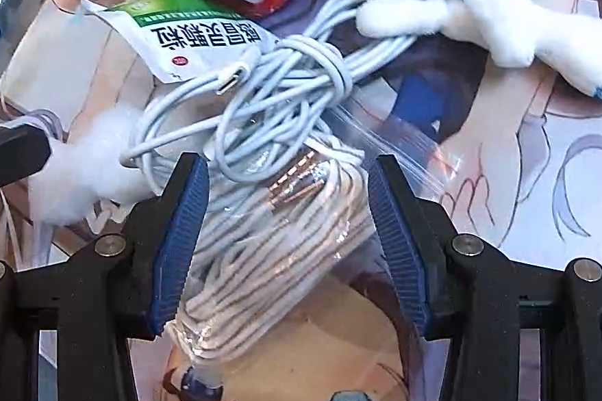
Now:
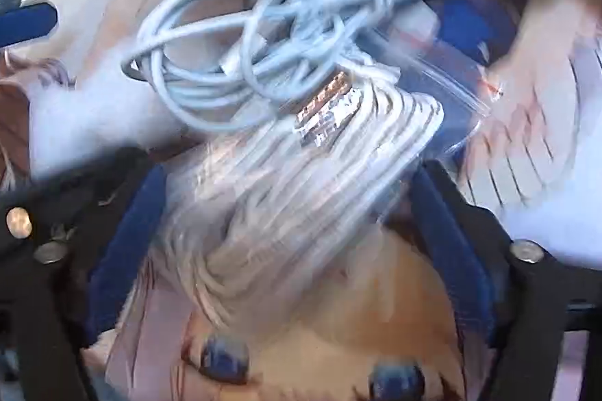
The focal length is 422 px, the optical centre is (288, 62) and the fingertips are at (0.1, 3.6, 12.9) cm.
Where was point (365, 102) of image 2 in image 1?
[329, 182]
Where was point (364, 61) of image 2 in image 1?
[331, 144]
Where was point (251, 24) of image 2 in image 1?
[223, 124]
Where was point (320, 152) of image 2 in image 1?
[288, 221]
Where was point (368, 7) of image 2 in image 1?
[332, 91]
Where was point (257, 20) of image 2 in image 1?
[228, 120]
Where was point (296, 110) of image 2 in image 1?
[268, 184]
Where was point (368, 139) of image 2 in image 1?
[331, 213]
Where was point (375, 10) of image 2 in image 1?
[337, 95]
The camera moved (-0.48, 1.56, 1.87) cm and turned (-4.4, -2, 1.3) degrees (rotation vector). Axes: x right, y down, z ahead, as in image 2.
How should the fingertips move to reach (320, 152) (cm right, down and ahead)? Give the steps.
In image 1: (288, 221)
Lens distortion: too large to triangulate
Depth ≈ 13.1 cm
Right of the camera = (x - centre x) · depth / focal length = (320 - 288) · 13.1 / 422 = 1.0 cm
Down from the camera = (y - centre y) · depth / focal length = (152 - 62) · 13.1 / 422 = 2.8 cm
From the fingertips = (right, down, depth) - fingertips = (1.0, 2.8, 13.1) - (0.1, 3.6, 12.9) = (0.9, -0.8, 0.2) cm
Would the fingertips close on that exact spot? yes
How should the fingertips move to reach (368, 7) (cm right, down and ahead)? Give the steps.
In image 1: (332, 91)
Lens distortion: small
Without the rotation = (332, 91) rotated by (4.4, 2, -1.3) degrees = (347, 57)
Shift in y = 57 - 7 = 50 px
Pixels from centre = 57 - 62 = -5 px
Depth = (focal length · move down - pixels from centre · move ahead) / shift = (422 · 1.56 - (-5) · 1.87) / 50 = (658.32 - (-9.35)) / 50 = 667.67 / 50 = 13.4 cm
Right of the camera = (x - centre x) · depth / focal length = (368 - 288) · 13.4 / 422 = 2.5 cm
Down from the camera = (y - centre y) · depth / focal length = (7 - 62) · 13.4 / 422 = -1.7 cm
From the fingertips = (right, down, depth) - fingertips = (2.5, -1.7, 13.4) - (0.1, 3.6, 12.9) = (2.4, -5.3, 0.5) cm
Would the fingertips close on that exact spot? no
